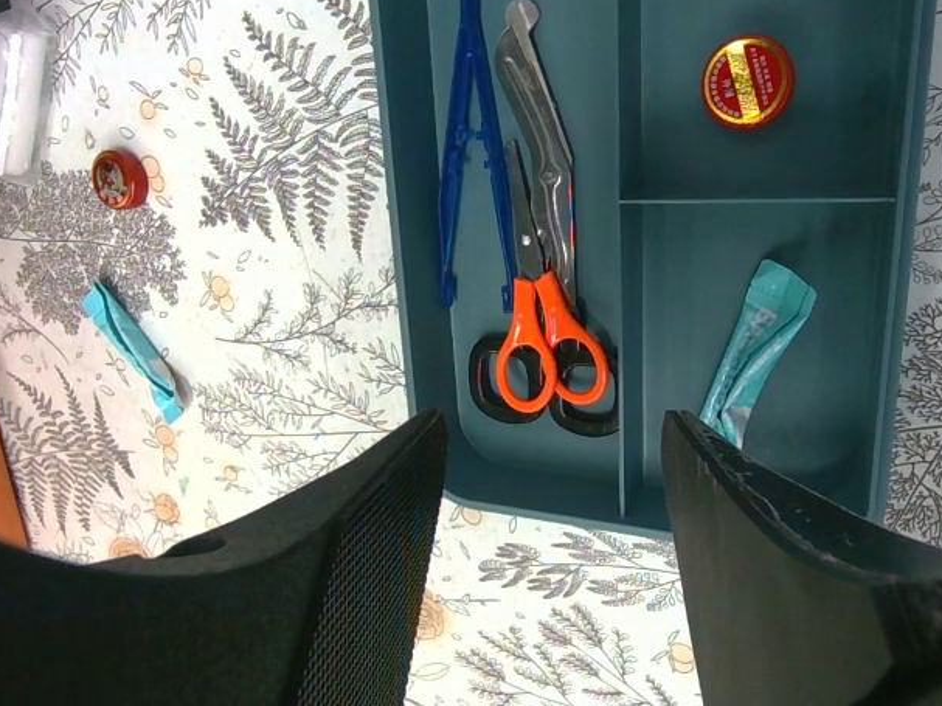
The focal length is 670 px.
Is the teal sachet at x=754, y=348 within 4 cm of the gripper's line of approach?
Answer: no
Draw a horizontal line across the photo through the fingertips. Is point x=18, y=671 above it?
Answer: no
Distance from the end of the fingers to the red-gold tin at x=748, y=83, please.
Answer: 11.4 cm
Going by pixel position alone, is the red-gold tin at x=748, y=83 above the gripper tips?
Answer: yes
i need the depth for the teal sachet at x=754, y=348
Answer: 20.8 cm
